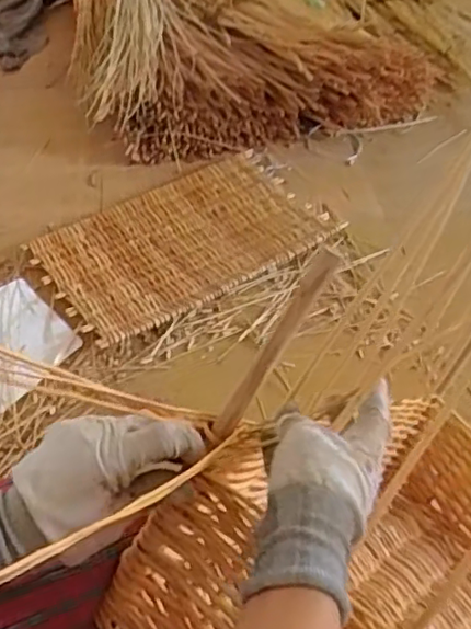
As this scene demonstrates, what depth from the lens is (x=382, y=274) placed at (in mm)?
1262

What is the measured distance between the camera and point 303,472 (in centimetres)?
41.6

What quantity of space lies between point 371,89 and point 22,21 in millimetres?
1071

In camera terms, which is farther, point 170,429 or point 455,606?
point 455,606

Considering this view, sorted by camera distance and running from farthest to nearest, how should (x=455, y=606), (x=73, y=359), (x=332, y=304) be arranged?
(x=332, y=304)
(x=73, y=359)
(x=455, y=606)

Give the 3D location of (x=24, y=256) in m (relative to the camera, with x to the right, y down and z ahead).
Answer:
(-0.399, -0.109, 1.233)

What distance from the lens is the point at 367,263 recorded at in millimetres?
1276

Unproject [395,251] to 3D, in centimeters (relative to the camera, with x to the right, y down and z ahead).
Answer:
(30.6, -12.3, 130.1)

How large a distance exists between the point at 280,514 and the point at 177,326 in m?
0.764

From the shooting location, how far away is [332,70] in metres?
1.341

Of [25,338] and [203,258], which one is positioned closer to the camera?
[25,338]

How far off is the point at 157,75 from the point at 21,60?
1.908 ft

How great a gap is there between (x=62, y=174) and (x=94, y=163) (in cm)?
7.5

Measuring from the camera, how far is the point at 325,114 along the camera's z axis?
1.478 meters

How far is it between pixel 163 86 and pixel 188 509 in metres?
1.097

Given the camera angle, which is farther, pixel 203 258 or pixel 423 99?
pixel 423 99

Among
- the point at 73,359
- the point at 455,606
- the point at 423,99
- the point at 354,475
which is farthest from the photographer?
the point at 423,99

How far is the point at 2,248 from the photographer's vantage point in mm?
1269

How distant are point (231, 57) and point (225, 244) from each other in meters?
0.478

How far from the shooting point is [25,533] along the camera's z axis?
0.431 metres

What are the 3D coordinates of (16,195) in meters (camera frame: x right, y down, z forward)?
(-0.465, -0.252, 1.373)

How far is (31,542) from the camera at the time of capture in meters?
0.431

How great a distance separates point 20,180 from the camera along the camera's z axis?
142.3 cm
